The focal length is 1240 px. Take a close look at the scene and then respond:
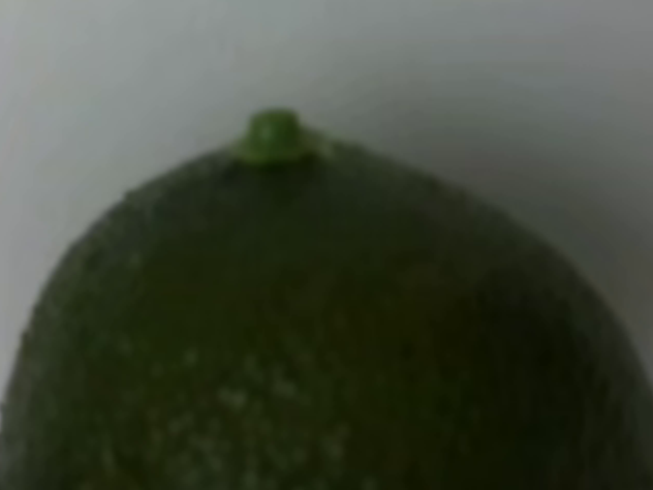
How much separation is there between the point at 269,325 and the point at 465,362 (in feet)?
0.046

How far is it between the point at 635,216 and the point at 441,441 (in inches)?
2.62

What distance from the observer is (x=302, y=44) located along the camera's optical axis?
0.438ft

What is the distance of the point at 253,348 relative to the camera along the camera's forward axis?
3.43 inches

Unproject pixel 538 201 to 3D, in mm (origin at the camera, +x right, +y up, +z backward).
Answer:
(24, 5, -143)

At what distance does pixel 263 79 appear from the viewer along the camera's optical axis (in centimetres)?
13.5

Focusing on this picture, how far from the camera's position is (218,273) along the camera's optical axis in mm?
91

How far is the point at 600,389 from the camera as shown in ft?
0.312

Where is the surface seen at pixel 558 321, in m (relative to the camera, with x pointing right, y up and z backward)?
(0.018, -0.006, -0.095)

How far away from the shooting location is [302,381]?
0.086 metres

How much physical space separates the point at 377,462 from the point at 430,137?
0.061m

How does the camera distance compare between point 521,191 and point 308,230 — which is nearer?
point 308,230

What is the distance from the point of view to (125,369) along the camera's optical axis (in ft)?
0.295

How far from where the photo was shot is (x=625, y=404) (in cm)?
9.7

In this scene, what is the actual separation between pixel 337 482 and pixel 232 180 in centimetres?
2.8

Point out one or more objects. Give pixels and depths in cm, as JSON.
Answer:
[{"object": "green lime", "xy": [333, 402], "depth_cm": 8.5}]

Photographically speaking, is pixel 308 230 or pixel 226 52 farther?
pixel 226 52
